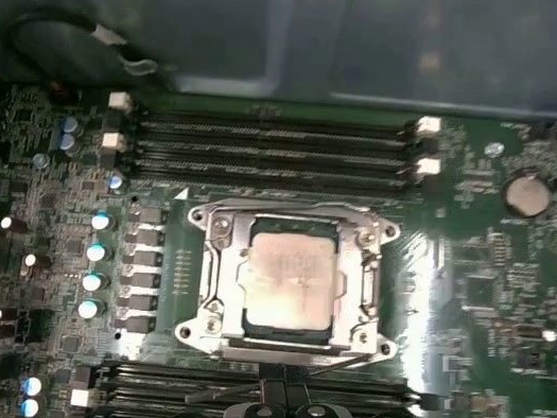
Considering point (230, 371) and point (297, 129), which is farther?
point (297, 129)

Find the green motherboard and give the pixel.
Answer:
(470, 280)

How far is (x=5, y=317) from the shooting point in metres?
0.185

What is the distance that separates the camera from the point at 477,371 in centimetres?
20.1

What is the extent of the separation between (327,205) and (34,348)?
0.517 feet

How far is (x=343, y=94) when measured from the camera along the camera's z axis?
216 mm

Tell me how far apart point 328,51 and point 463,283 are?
12.8 cm

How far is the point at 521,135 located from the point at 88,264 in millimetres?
231

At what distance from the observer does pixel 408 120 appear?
8.71 inches

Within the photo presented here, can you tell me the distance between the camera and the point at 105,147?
7.73 inches

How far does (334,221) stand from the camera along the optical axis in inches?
8.15

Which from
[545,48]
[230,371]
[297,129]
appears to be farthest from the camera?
[297,129]

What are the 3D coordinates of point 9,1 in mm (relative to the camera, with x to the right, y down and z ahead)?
(-103, -80, 157)

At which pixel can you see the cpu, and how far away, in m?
(289, 280), 0.196 m

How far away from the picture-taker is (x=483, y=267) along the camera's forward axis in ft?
0.692

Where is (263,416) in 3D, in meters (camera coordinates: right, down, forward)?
(-0.004, 0.054, 0.107)

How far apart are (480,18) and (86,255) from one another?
19.5cm

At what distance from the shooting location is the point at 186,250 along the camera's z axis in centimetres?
20.4

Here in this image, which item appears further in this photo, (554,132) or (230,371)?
(554,132)
